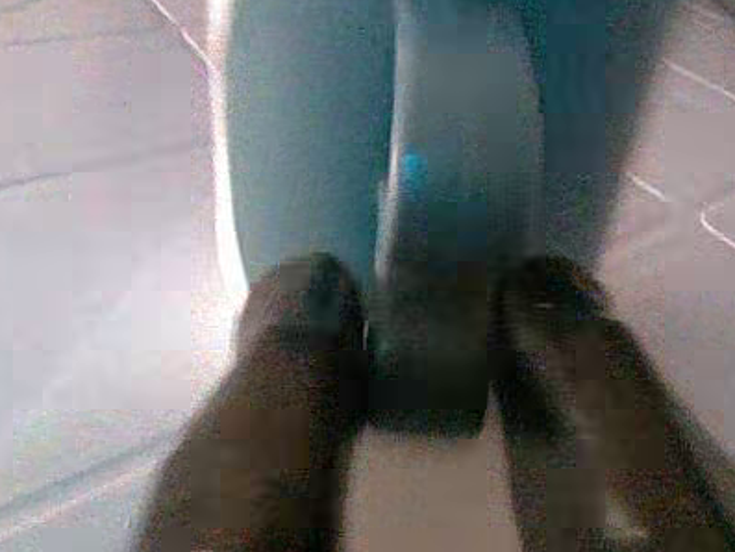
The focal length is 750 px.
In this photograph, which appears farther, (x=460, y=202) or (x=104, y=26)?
(x=104, y=26)

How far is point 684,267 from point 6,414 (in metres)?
0.169

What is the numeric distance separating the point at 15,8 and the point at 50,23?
29mm

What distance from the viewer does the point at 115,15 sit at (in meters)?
0.331

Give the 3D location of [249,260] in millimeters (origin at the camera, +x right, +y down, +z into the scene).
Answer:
(-21, -3, 136)

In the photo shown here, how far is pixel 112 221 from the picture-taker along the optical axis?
197 millimetres

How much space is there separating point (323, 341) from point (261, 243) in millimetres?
57

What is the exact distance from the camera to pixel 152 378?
150 mm

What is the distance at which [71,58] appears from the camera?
0.944ft

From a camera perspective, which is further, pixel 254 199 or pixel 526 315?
pixel 254 199

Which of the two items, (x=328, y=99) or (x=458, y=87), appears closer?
(x=458, y=87)

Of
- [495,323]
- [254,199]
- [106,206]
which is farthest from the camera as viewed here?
[106,206]

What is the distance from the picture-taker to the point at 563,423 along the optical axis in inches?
2.64

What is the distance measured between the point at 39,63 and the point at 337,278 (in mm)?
241

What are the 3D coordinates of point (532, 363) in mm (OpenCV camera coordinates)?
(16, 9, 75)

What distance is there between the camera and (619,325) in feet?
0.259

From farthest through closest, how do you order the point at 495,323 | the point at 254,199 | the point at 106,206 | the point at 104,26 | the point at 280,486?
the point at 104,26, the point at 106,206, the point at 254,199, the point at 495,323, the point at 280,486

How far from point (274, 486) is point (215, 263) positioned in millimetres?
129

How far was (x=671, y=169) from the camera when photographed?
0.253m

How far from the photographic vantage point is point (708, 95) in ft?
1.038

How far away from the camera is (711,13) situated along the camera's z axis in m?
0.420

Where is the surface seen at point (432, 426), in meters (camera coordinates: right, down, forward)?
(0.007, 0.017, 0.087)
